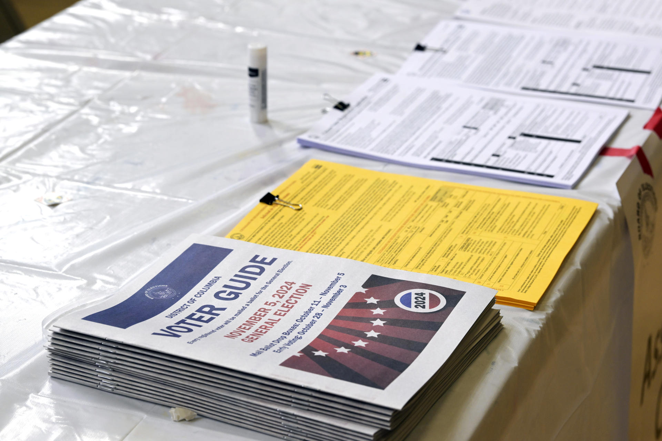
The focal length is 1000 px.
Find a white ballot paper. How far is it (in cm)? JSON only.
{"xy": [467, 130], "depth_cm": 94.7}
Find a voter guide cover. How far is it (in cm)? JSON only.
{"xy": [292, 317], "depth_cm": 67.9}
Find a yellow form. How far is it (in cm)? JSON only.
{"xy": [423, 228], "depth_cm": 80.0}
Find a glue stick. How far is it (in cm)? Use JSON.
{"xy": [257, 82], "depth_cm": 95.5}
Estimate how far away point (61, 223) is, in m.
0.830
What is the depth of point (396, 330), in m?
0.663
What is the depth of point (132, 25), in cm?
117.4
